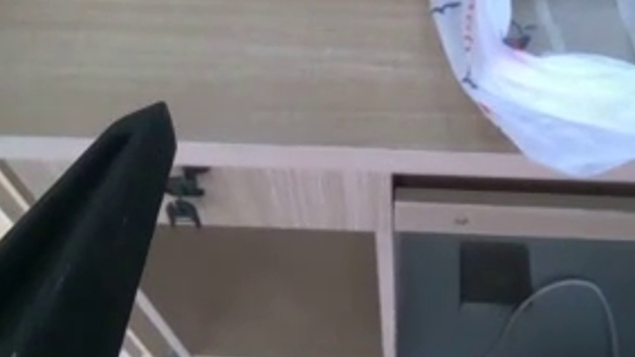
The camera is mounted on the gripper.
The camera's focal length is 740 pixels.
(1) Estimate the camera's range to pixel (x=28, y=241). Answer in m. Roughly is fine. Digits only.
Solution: 0.10
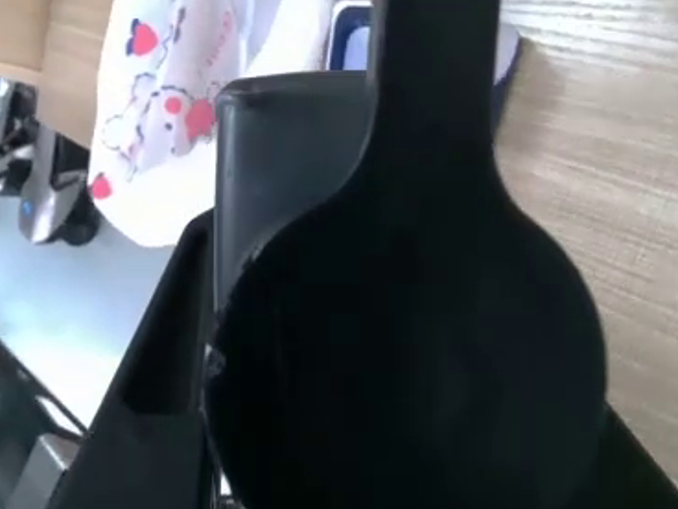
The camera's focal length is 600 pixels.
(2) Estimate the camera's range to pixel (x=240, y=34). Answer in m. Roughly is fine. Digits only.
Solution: 0.51
